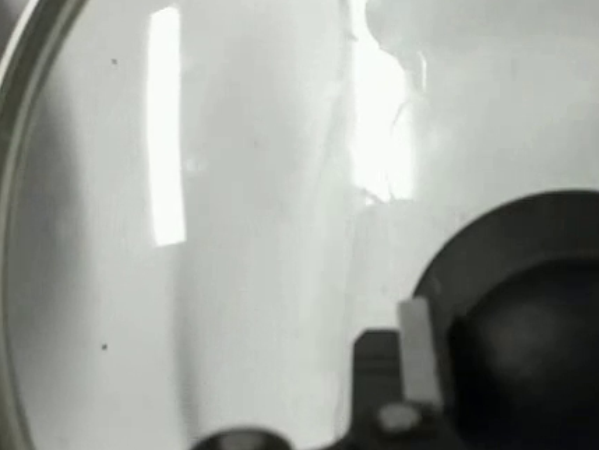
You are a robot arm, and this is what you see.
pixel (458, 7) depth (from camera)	22.5 cm
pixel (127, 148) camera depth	30.4 cm
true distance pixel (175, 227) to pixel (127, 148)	2.7 cm
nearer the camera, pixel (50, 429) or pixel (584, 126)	Pixel (584, 126)
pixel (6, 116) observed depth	20.7 cm
